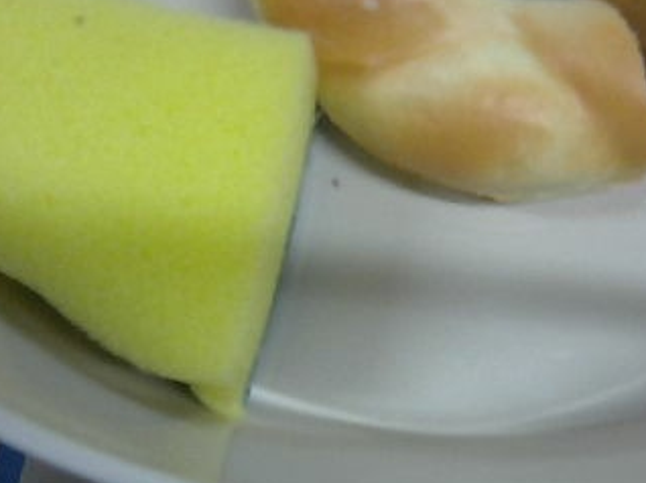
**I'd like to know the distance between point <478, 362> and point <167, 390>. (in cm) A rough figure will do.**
5 cm

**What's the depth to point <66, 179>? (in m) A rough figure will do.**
0.15 m

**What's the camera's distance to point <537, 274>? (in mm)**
177 mm

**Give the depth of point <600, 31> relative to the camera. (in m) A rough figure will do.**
0.16 m

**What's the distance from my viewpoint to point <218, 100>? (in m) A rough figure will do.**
0.15 m

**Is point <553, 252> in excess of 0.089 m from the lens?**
yes

